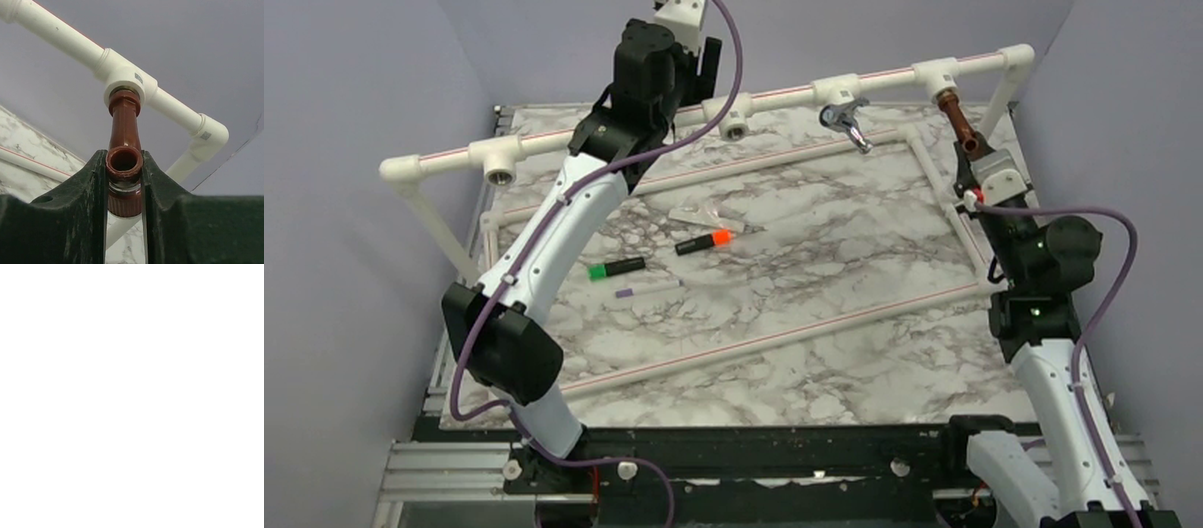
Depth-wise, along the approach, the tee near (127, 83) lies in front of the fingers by 7.7 cm.
